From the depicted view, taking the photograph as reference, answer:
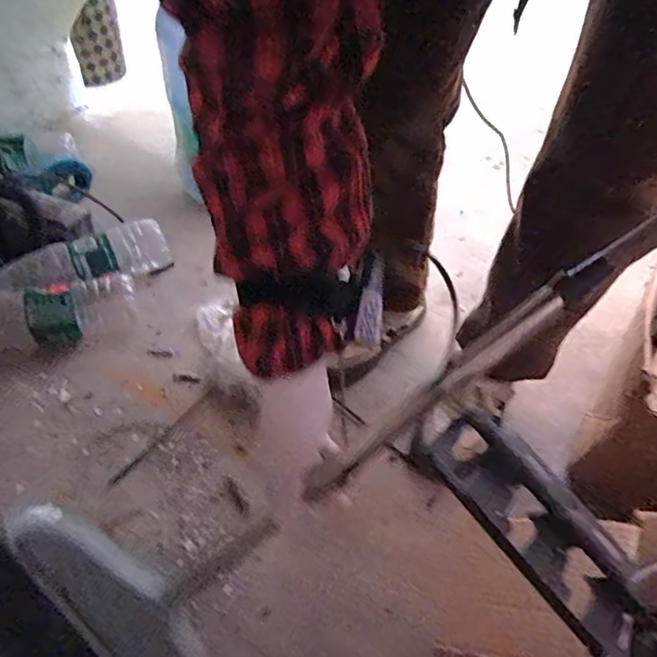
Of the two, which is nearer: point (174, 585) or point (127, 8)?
point (174, 585)

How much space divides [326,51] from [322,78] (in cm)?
1.4

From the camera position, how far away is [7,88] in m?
1.17

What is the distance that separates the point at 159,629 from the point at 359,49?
1.915ft

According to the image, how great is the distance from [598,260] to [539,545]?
0.649 feet

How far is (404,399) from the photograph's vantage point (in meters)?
0.77

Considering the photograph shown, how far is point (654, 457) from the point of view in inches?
21.69

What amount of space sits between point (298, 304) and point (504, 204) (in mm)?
999

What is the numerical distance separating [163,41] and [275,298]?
0.73 metres

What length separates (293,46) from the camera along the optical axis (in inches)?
10.44

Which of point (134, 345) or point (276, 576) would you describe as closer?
point (276, 576)

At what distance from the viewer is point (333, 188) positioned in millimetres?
347

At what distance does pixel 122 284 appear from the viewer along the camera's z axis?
2.553 feet

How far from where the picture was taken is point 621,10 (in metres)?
0.45

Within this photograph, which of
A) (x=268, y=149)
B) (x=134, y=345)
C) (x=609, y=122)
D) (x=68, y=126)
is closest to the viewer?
(x=268, y=149)

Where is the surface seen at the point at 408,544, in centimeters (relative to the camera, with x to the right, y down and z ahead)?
(9.5, 26.1, 60.6)

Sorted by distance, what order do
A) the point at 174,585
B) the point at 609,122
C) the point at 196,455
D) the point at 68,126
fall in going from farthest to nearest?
1. the point at 68,126
2. the point at 196,455
3. the point at 174,585
4. the point at 609,122

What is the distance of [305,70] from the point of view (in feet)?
0.92

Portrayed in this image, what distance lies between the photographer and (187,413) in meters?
0.71

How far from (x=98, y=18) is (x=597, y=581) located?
1.55 m

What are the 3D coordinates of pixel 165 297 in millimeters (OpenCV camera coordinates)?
(-294, -56, 878)

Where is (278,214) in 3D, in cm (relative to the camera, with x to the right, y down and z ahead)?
(-3.4, -7.7, 33.7)

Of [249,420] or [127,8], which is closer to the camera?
[249,420]
